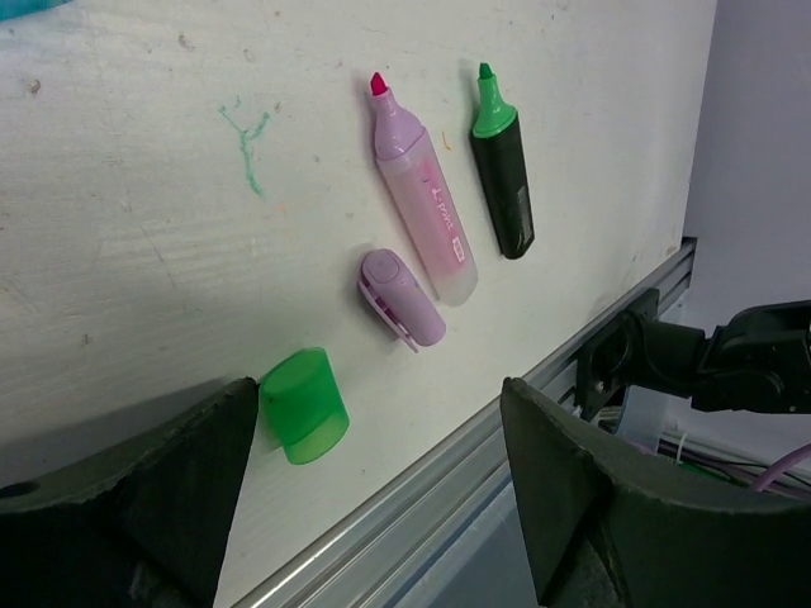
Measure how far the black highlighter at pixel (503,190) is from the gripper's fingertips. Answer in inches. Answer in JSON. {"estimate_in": 5.1}
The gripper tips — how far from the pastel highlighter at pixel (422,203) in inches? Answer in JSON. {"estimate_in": 3.0}
